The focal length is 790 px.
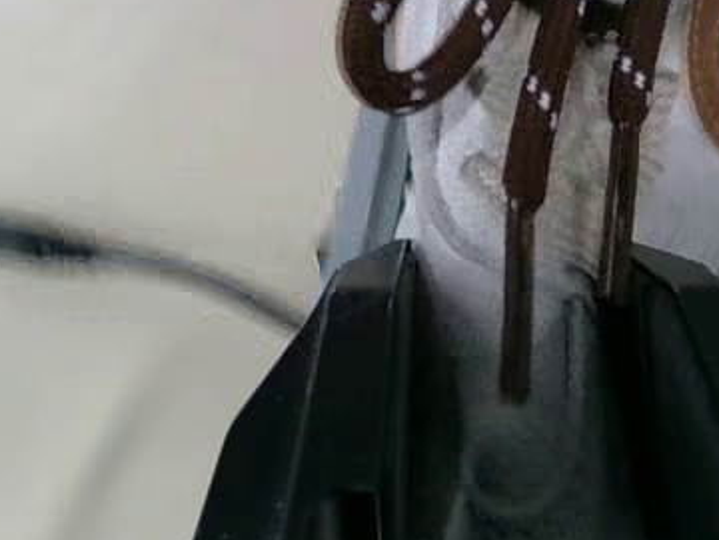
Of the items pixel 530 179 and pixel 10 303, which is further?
pixel 10 303

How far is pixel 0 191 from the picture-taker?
0.23 m

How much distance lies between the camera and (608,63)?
0.09 meters

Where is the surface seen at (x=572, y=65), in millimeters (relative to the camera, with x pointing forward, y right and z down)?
(77, 21, -21)

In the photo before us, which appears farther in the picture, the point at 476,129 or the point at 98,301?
the point at 98,301

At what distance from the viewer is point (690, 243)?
92 millimetres

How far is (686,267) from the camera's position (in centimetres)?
7.9

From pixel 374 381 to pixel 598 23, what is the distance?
48mm

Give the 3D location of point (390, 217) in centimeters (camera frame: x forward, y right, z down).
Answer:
(11.6, 0.5, -0.8)

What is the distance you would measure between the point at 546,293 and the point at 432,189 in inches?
0.66

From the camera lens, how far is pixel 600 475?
0.257 ft

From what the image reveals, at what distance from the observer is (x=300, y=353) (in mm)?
73

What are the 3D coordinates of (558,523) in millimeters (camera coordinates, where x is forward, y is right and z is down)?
(78, 20, 25)

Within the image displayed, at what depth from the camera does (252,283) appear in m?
0.20

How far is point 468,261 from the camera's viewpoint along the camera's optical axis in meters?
0.08

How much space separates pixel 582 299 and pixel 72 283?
160 millimetres

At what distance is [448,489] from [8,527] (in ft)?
0.46

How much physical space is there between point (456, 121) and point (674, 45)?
0.03m

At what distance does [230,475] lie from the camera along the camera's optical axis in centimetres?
6.5

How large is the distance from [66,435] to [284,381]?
14.1cm

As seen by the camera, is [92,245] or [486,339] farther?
[92,245]
